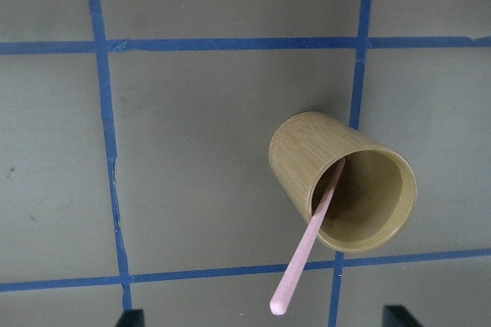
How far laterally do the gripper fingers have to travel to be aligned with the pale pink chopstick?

My estimate is 0.6 inches right.

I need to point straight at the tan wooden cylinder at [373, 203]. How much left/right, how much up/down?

Adjust 4.0 inches right and 0.7 inches up.

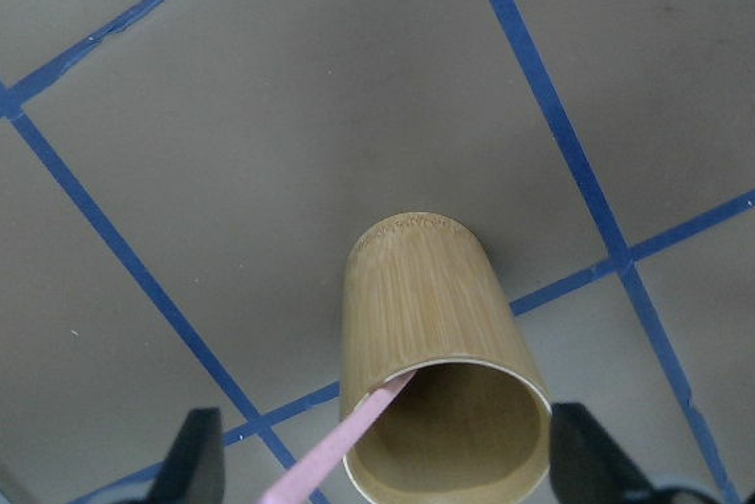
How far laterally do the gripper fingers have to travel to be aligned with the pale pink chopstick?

My estimate is 0.9 inches left.

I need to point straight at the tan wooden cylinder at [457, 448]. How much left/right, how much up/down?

Adjust 1.6 inches right and 2.4 inches down.

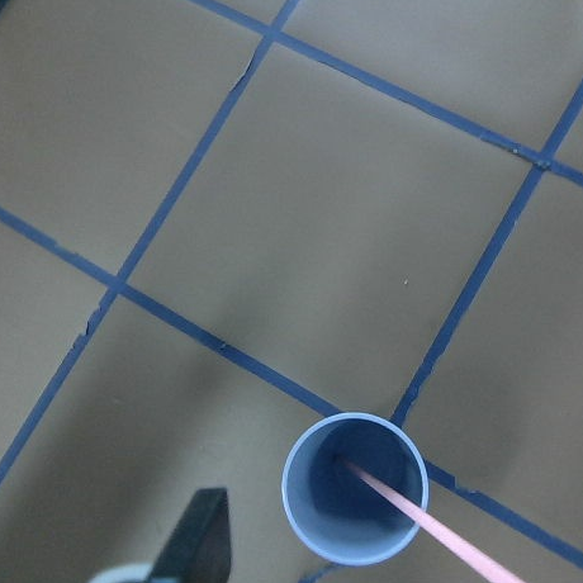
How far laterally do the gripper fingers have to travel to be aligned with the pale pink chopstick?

My estimate is 0.7 inches right.

